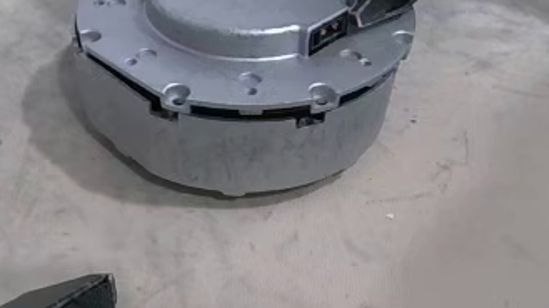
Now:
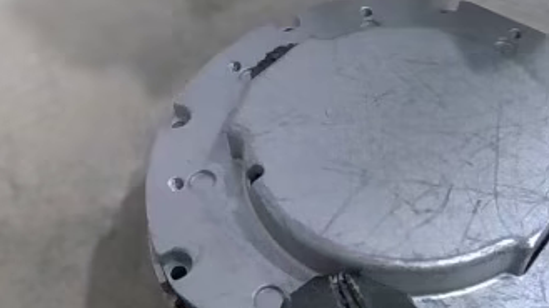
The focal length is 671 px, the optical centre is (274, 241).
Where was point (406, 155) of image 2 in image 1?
out of view
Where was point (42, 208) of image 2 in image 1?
[12, 24]
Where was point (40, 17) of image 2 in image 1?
out of view
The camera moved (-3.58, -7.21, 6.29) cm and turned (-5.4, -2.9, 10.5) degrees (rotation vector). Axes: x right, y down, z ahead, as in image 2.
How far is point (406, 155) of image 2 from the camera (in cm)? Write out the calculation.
Same point in image 1: out of view, so can't triangulate
Depth ≈ 11.3 cm
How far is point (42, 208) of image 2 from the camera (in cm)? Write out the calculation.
Same point in image 1: (12, 24)
Lens distortion: small
Corrected for the turn = (12, 24) rotated by (5.4, 2.9, -10.5) degrees = (2, 7)
Shift in y = 7 - 208 = -201 px
Pixels from centre = 7 - 241 = -234 px
Depth = (focal length × move down - pixels from centre × move ahead) / shift = (671 × (-7.21) - (-234) × 6.29) / (-201) = (-4837.91 - (-1471.86)) / (-201) = -3366.05 / (-201) = 16.7 cm
